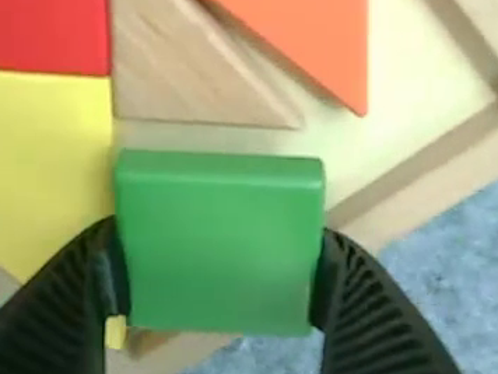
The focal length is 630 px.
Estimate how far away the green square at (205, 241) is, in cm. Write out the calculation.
True span ≈ 3.5 cm
Edges: (120, 238), (319, 247)
Apparent span = √((319 - 120)² + (247 - 238)²) = 199 px
Distance from the camera = focal length · true span / apparent span = 630 · 3.5 / 199 = 11.1 cm
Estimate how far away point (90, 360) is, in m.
0.089
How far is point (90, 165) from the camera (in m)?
0.120
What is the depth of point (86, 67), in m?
0.109
